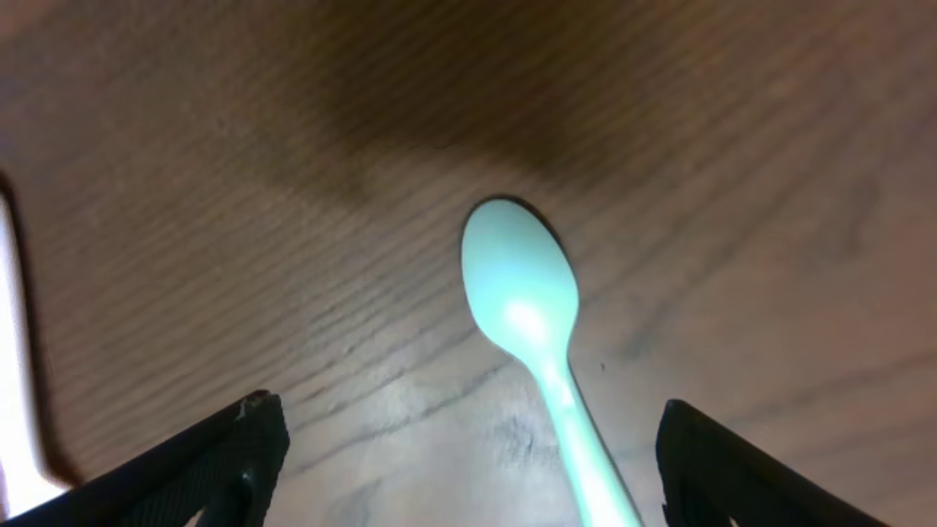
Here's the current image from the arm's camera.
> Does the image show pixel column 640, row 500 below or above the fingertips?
Below
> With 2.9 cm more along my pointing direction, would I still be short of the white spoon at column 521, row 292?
Yes
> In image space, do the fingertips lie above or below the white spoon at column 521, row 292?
Below
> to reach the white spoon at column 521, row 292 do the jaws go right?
Yes
